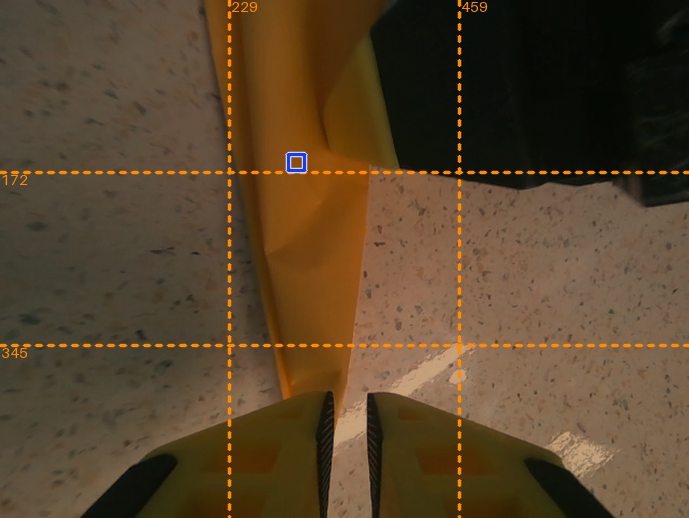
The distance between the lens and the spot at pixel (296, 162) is 0.137 m.
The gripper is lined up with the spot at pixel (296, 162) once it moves 0.018 m to the left and 0.038 m up.
